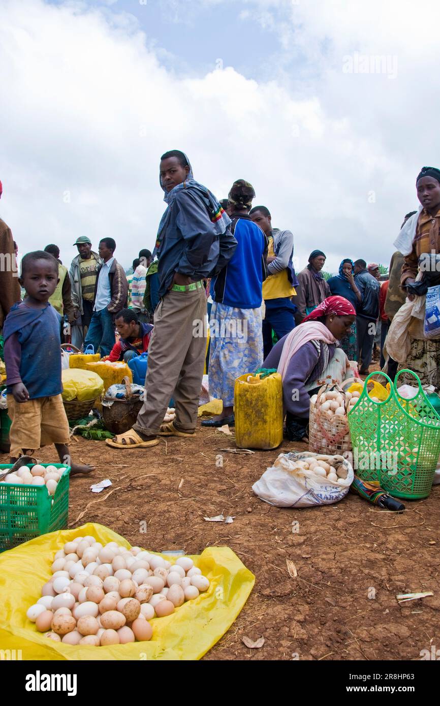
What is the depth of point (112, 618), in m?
1.924
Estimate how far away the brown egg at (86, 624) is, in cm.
190.0
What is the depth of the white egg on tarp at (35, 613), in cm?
199.9
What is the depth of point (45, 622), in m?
1.947
